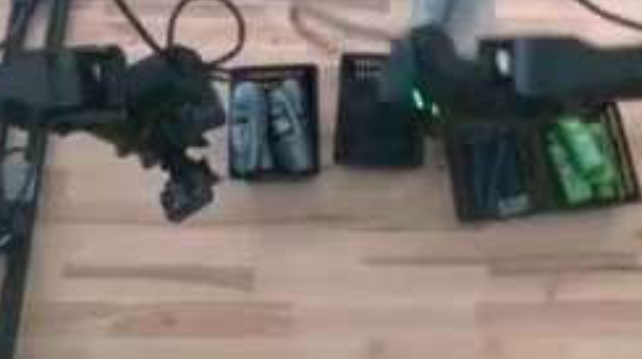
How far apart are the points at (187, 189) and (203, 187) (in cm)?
1.7
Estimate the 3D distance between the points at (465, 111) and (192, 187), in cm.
29.4
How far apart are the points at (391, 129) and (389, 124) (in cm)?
0.6
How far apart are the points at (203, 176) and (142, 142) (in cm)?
7.2
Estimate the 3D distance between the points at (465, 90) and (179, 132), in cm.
31.1
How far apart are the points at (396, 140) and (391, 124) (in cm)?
1.7
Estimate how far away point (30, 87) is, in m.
0.746
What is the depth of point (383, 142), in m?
0.840
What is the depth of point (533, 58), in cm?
73.3
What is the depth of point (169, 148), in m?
0.890
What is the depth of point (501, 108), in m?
0.732
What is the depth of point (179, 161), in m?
0.907
